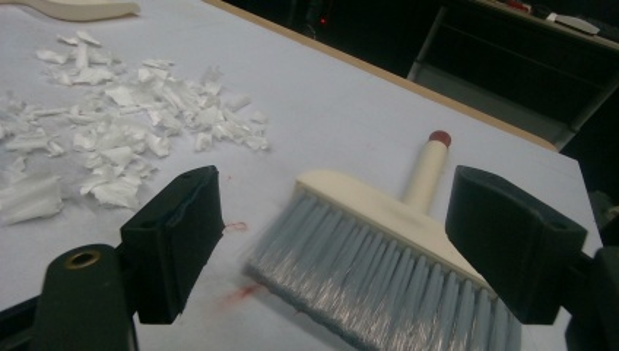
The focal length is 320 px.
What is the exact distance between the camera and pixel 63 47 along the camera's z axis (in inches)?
12.50

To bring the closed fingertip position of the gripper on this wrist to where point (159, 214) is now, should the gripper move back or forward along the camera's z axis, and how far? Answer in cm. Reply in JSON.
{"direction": "back", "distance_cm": 4.3}

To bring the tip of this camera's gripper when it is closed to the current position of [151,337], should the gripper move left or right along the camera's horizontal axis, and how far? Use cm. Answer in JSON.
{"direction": "left", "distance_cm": 8.1}

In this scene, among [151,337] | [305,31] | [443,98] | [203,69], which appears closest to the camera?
[151,337]

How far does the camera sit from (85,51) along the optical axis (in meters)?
0.321

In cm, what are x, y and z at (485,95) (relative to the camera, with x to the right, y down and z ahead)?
(81.0, -36.4, 144.8)

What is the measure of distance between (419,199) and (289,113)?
0.152 meters

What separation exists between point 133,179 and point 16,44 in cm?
22.5

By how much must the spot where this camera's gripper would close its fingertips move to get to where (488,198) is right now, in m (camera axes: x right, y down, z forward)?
(0.038, -0.001, -0.031)

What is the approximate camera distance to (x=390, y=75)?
0.529m

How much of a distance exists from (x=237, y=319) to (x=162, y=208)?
107mm

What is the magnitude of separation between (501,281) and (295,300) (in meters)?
0.111

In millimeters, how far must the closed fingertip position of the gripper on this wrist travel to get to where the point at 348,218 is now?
97

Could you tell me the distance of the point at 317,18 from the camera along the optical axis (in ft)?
6.025

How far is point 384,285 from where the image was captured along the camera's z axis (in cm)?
17.4

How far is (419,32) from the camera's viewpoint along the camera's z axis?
149.7cm

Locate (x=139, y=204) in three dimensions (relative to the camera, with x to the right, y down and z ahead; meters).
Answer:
(-0.104, 0.018, 0.195)

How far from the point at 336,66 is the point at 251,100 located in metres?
0.175

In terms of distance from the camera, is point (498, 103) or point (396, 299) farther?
point (498, 103)

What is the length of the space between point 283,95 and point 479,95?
4.623 ft

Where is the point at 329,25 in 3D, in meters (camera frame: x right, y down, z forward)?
(0.117, -0.862, 1.825)

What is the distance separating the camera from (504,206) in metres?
0.077

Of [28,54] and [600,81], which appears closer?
[28,54]

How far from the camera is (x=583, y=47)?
1190 millimetres

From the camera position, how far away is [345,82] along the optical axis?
414mm

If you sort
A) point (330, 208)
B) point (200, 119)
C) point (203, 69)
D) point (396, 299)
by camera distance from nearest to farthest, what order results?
point (396, 299) < point (330, 208) < point (200, 119) < point (203, 69)

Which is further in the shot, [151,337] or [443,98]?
[443,98]
